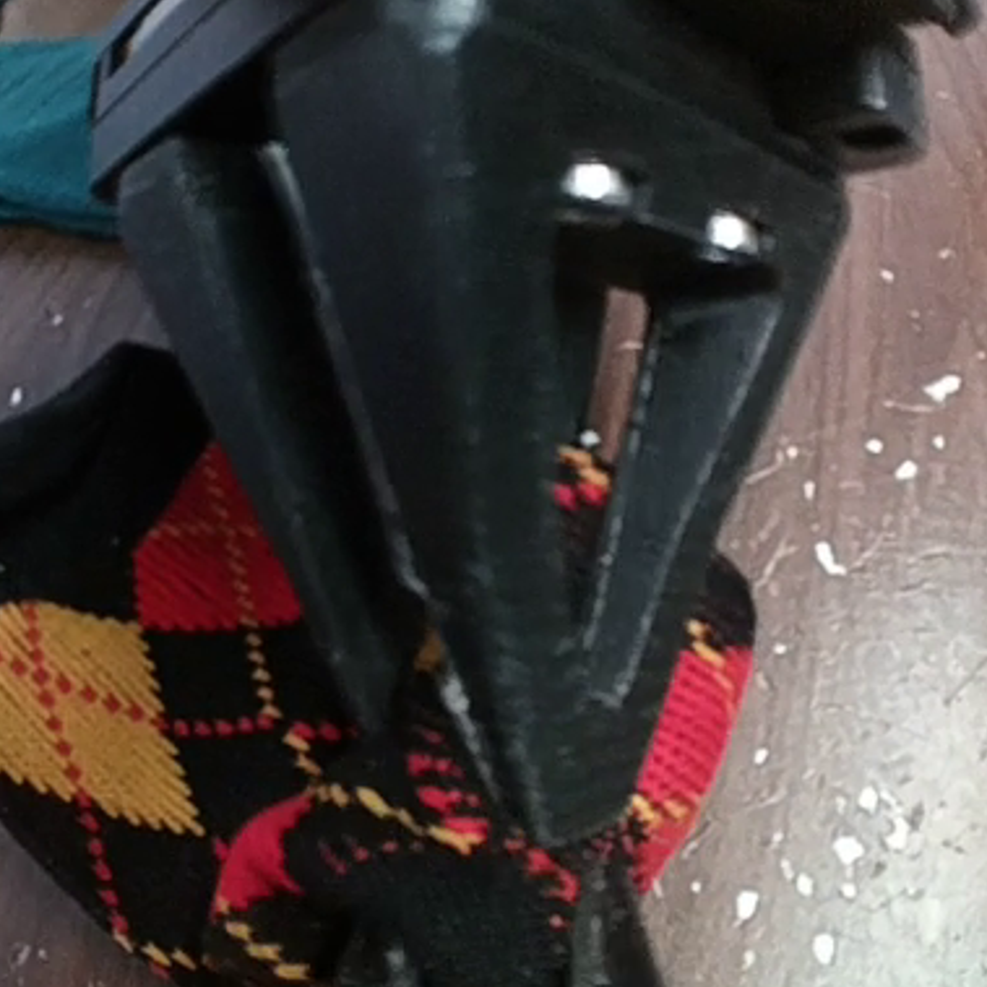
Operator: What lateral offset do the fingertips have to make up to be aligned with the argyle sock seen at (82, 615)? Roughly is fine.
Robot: Left by 6 cm
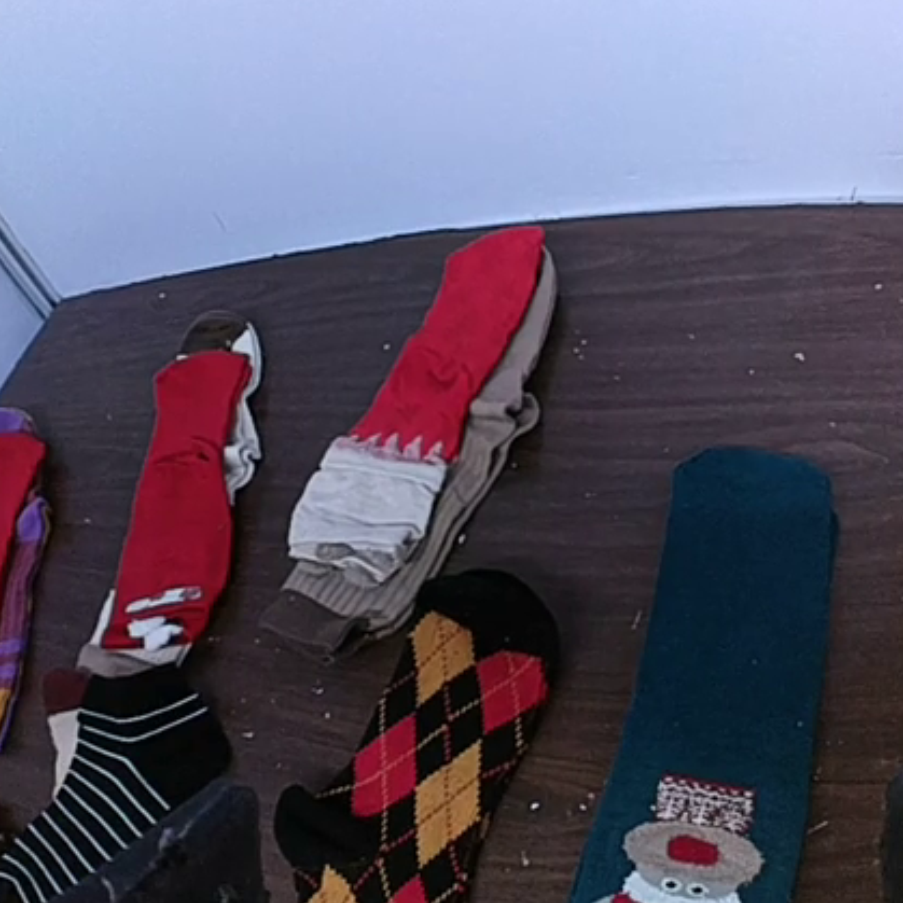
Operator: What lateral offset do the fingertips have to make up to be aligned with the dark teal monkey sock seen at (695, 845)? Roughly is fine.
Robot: Right by 5 cm
